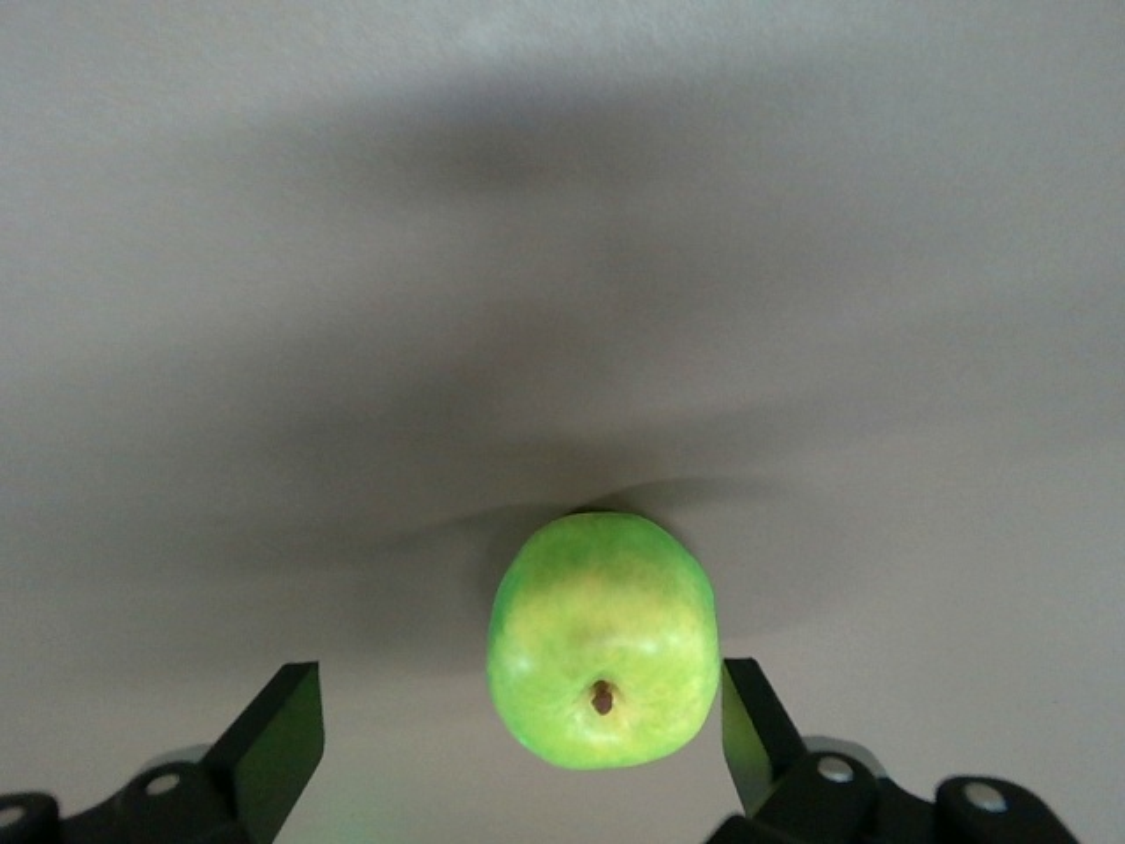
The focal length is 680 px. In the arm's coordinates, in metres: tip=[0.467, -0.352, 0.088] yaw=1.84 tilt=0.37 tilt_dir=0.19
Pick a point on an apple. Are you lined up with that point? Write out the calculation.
Apple: at (603, 632)
Going straight down, the gripper lands at: (541, 470)
Error right in the picture ≈ 0.021 m
Error up in the picture ≈ -0.018 m
Picture right, in the arm's axes = (cos(yaw), sin(yaw)) = (cos(1.84), sin(1.84)) = (-0.266, 0.964)
Picture up, in the arm's axes = (-sin(yaw), cos(yaw)) = (-0.964, -0.266)
Move = error right * picture right + error up * picture up = 0.021 * (-0.266, 0.964) + (-0.018) * (-0.964, -0.266) = (0.012, 0.025) m
Goal = tip + move = (0.467, -0.352) + (0.012, 0.025) = (0.479, -0.327) m
Distance to move = sqrt(0.012^2 + 0.025^2) = 0.028 m
Lined up (within 0.02 m)? 0.028 >= 0.02, so no
